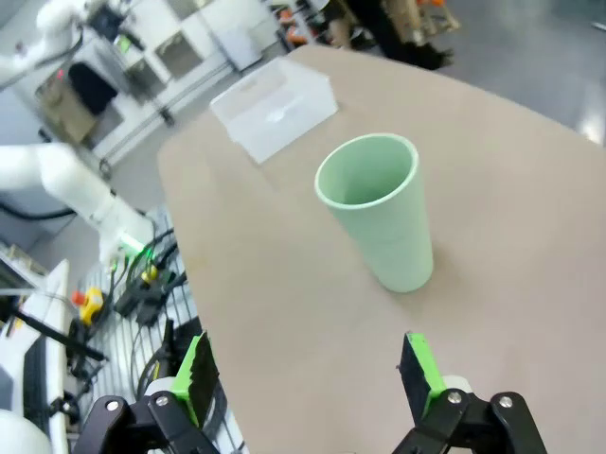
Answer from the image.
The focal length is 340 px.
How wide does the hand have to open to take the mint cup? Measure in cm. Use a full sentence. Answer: The mint cup has a width of 7.3 centimetres.
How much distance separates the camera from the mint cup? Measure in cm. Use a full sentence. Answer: The distance between the lens and the mint cup is 32.9 centimetres.
